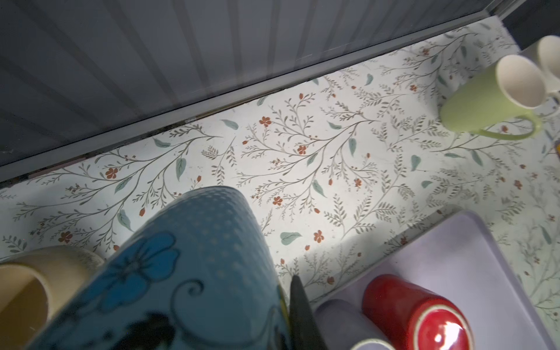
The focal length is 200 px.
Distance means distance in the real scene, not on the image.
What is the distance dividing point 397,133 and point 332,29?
8.01 inches

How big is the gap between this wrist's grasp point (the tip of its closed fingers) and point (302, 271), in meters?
0.214

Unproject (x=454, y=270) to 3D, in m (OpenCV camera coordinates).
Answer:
(0.279, 0.143, 0.315)

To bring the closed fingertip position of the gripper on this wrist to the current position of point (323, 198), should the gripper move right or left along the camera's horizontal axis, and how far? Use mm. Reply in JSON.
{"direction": "right", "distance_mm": 70}

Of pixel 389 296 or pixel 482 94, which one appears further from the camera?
pixel 482 94

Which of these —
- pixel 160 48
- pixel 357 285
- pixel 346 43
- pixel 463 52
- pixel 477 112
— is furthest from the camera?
pixel 463 52

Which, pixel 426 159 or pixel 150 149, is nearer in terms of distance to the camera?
pixel 150 149

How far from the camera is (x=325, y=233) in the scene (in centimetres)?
30.5

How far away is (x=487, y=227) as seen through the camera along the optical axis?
325mm

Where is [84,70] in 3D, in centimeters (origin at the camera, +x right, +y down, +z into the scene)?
(-22.2, -11.1, 22.2)

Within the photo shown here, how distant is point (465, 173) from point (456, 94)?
133 mm

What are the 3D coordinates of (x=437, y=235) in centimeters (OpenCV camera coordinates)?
(26.0, 9.3, 32.3)

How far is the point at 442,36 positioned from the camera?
1.384 feet

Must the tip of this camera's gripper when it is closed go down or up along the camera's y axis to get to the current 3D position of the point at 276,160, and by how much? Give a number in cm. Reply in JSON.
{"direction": "up", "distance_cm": 7.3}

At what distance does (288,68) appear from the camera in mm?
374

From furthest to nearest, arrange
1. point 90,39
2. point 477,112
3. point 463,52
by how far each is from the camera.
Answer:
point 463,52, point 477,112, point 90,39

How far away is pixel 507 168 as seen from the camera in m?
0.373

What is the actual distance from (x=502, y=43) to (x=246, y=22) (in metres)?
0.583

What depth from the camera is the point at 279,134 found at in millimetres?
329

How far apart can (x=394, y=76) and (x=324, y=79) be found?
146 mm

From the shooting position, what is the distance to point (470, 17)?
0.464 metres

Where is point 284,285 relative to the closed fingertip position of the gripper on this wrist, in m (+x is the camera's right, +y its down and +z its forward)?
(0.007, 0.098, 0.188)

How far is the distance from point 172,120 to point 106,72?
0.330 feet

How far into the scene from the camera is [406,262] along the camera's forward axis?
308mm

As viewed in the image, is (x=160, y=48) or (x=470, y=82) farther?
(x=470, y=82)

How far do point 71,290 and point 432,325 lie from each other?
0.369m

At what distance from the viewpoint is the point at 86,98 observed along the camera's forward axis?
0.832 ft
